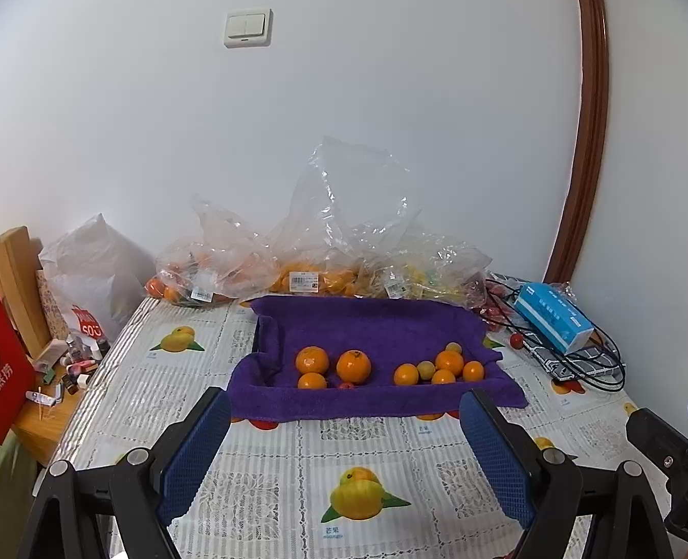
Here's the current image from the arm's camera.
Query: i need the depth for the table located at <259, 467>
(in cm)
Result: 26.9 cm
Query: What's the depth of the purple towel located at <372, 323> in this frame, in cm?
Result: 51.2 cm
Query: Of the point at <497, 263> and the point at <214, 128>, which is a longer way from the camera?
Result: The point at <497, 263>
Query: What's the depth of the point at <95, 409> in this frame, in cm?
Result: 28.1 cm
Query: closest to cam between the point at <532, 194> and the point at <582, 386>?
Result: The point at <582, 386>
